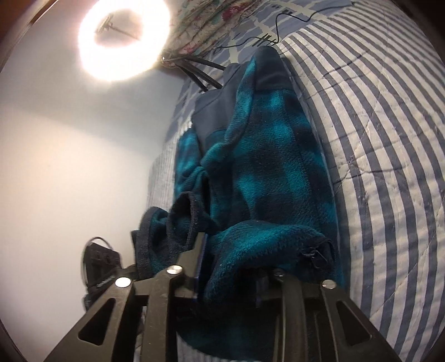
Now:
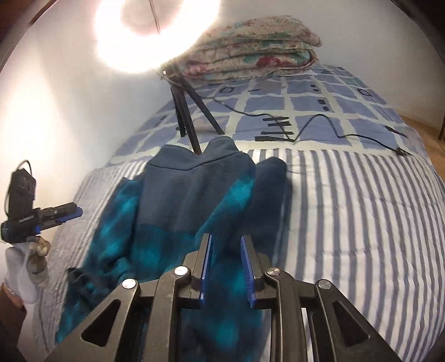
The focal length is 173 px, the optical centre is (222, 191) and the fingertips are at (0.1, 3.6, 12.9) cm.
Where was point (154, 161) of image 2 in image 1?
[195, 111]
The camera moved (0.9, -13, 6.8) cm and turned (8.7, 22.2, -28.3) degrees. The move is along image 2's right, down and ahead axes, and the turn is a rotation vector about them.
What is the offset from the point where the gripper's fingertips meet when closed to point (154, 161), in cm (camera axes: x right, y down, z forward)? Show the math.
Match in image 1: (195, 111)
Lens distortion: too large to triangulate
Depth ≈ 32.7 cm
Right of the camera ≈ -13.7 cm
Down from the camera ≈ -6.3 cm
From the fingertips = (right, down, depth) - fingertips = (-13.7, -6.3, 32.7) - (0.1, 3.6, 12.9) = (-13.8, -9.9, 19.8) cm
Would the fingertips close on that exact spot? no
